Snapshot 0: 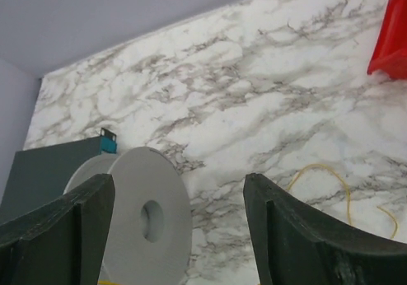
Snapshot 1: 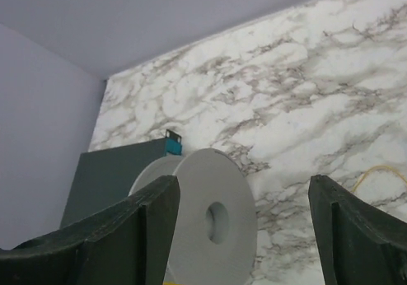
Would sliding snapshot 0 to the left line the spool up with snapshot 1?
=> no
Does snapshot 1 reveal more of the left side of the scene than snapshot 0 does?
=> yes
